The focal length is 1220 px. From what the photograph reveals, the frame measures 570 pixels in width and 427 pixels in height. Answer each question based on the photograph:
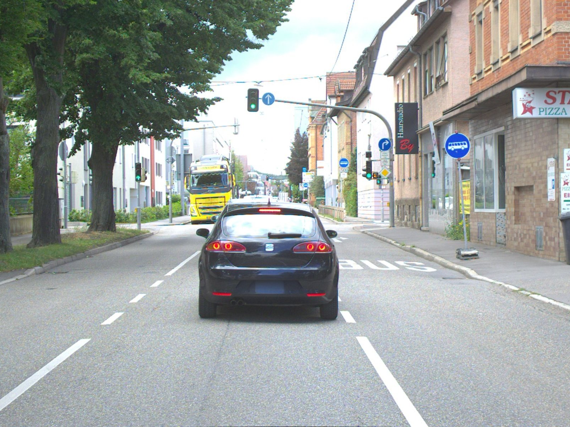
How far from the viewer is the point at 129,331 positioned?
13807mm

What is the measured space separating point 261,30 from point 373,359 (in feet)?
105

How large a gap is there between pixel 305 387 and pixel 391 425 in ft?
5.28

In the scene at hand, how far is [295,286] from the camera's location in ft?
46.7

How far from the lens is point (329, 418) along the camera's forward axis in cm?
835

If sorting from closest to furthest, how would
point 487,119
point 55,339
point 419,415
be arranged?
point 419,415 < point 55,339 < point 487,119

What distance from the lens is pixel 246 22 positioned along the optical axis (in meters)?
41.8

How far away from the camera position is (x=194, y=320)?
14.9 m

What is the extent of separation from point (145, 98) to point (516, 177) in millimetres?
16161

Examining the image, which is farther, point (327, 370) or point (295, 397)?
point (327, 370)

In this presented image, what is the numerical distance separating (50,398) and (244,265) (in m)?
5.26

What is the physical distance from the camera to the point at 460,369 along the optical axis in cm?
1102

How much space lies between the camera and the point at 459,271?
2661 cm

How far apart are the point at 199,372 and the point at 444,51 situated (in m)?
34.8

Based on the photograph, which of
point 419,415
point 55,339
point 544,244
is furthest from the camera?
point 544,244

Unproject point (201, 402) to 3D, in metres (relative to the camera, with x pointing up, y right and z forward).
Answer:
(-1.37, -0.61, 8.91)

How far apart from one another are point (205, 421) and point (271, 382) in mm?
1950

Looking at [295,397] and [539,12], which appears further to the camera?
[539,12]

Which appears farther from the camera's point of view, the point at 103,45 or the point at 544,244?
the point at 103,45

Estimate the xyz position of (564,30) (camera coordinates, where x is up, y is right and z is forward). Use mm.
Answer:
(3794, 5834, 25447)

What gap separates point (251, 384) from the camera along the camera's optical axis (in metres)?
9.73

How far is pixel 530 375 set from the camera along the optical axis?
1076 cm

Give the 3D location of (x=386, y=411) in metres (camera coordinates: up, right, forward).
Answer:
(-1.41, 0.72, 8.73)
